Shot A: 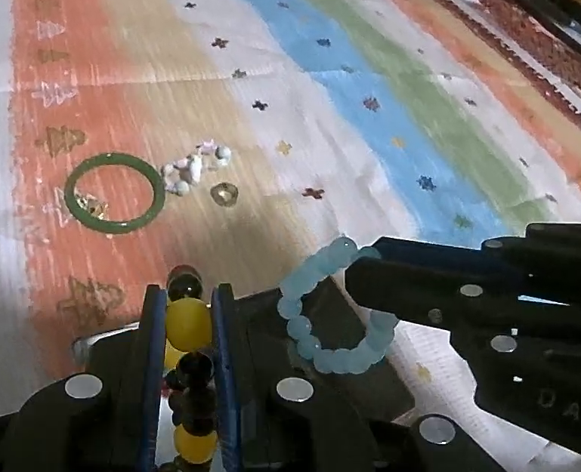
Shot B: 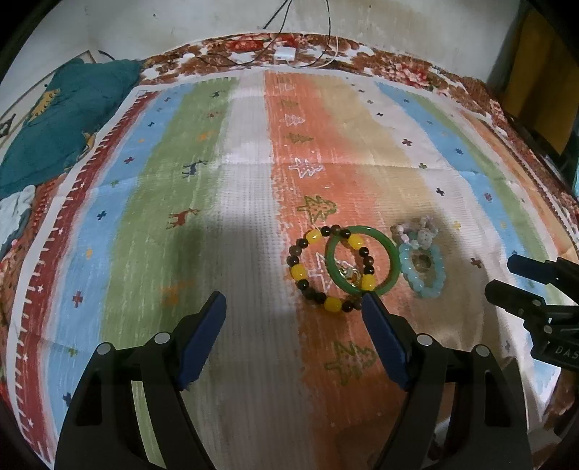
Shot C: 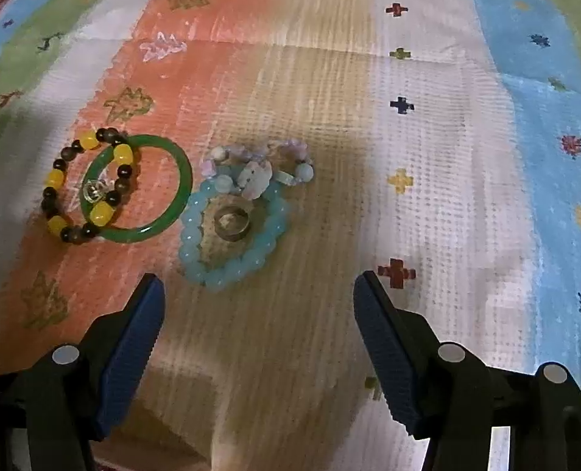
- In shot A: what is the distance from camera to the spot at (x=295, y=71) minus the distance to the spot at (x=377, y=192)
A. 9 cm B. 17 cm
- A
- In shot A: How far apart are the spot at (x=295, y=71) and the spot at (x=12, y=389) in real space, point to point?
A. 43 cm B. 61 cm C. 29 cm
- A
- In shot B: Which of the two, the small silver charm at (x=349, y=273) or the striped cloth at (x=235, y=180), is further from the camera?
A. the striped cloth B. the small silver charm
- A
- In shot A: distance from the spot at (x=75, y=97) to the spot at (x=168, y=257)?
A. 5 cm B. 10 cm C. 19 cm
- C
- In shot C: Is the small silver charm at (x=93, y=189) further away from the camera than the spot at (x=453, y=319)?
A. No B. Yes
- B
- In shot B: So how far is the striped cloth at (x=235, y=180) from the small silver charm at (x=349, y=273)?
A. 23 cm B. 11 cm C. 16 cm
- C
